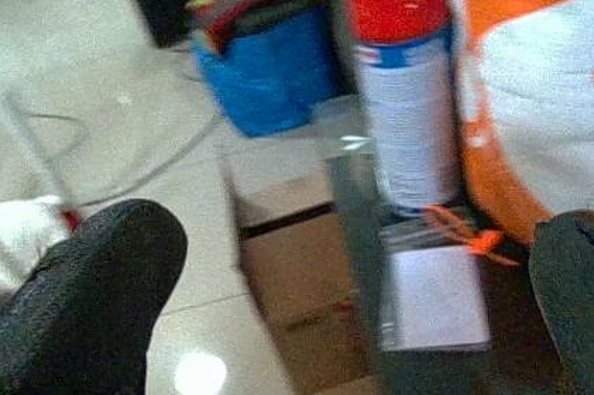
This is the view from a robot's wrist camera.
Query: Test: the white paper at pixel (439, 299) width greater than 3 centimeters?
A) Yes B) No
Result: A
